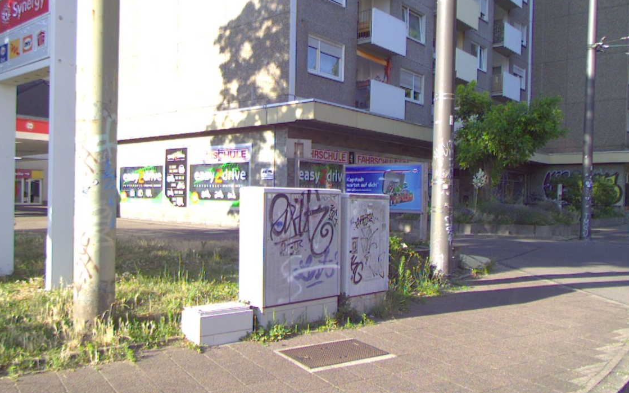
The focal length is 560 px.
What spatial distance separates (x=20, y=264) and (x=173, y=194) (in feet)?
50.2

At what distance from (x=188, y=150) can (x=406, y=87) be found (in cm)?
952

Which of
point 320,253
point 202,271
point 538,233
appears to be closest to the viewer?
point 320,253

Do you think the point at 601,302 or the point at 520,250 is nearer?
the point at 601,302

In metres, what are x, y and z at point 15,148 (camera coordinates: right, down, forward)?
(-4.24, -0.65, 7.54)

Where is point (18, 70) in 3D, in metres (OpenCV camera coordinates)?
(-3.83, -1.57, 6.90)

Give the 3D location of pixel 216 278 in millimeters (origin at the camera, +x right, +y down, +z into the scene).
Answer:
(-1291, 1035, 7204)

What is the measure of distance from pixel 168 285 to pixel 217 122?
14.9 metres

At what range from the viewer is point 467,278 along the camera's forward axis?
31.0ft

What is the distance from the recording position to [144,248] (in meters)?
10.3

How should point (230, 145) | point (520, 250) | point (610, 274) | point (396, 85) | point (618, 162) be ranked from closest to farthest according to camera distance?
1. point (610, 274)
2. point (520, 250)
3. point (230, 145)
4. point (396, 85)
5. point (618, 162)

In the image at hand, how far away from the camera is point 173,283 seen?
6653 millimetres

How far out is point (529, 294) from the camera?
326 inches

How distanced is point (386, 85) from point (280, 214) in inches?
716

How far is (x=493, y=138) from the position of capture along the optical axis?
21.8 m

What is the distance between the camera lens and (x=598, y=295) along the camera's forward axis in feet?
28.9

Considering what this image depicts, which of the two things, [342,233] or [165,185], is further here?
[165,185]

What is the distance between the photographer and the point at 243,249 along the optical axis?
551cm

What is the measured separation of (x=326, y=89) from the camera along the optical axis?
20890 mm

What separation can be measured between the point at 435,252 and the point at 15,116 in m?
6.50

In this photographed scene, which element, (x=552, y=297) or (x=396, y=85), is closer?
(x=552, y=297)

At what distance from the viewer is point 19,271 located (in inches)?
293

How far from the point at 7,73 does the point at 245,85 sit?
44.8ft
